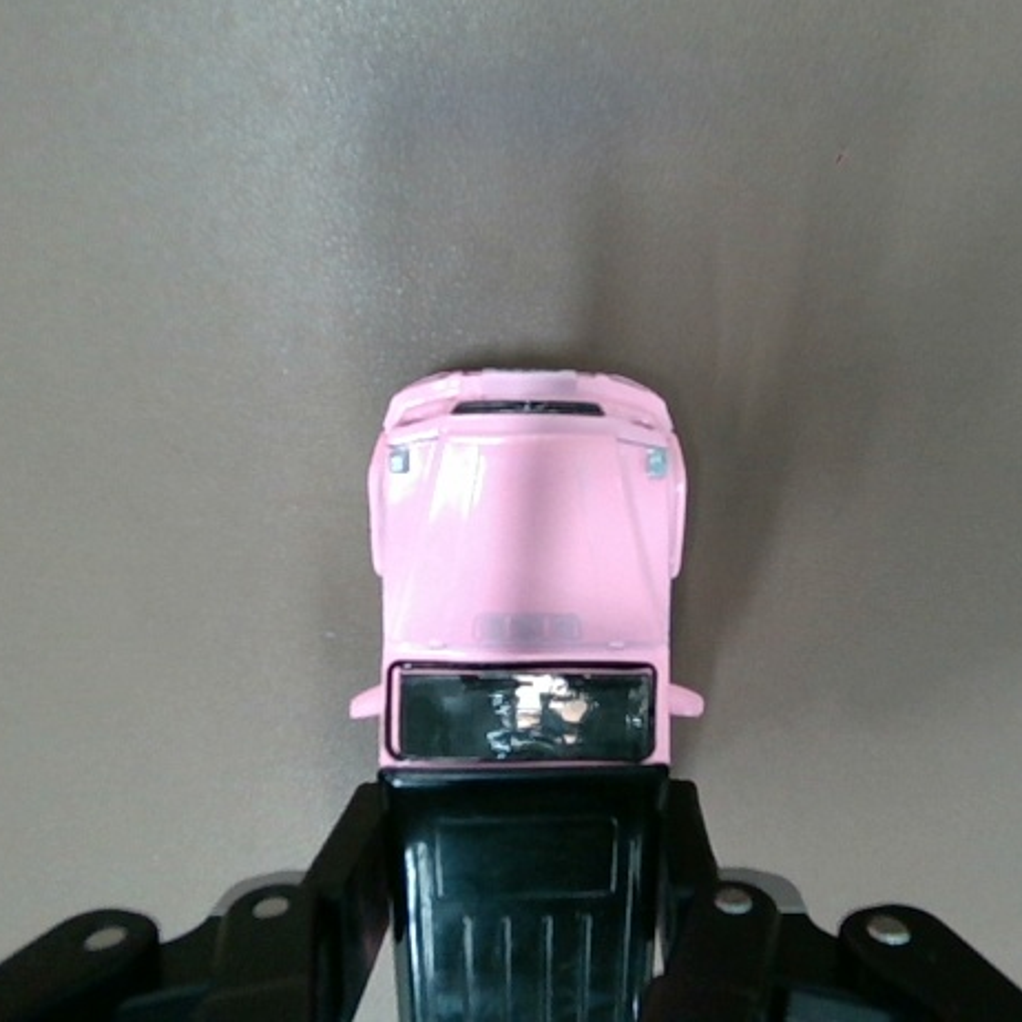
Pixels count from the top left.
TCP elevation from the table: 2 centimeters
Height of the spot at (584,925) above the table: 5 centimeters
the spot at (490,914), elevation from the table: 5 centimeters
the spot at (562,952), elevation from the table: 5 centimeters
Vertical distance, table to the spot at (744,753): 0 centimeters
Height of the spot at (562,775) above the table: 4 centimeters
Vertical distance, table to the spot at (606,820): 5 centimeters
